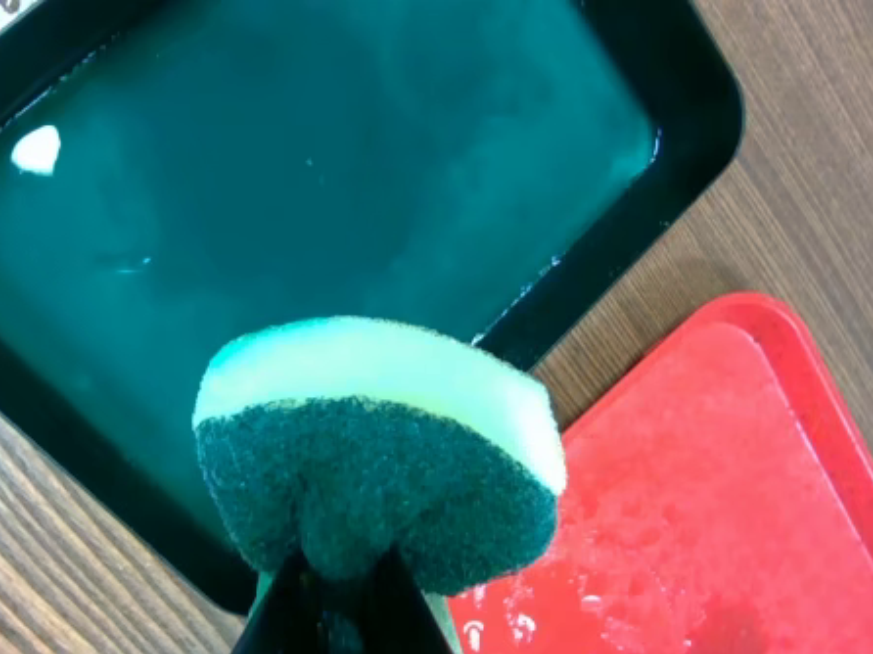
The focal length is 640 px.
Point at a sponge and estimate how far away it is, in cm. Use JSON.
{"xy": [378, 439], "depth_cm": 7.7}
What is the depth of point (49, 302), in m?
0.217
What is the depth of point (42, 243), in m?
0.214
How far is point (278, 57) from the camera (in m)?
0.229
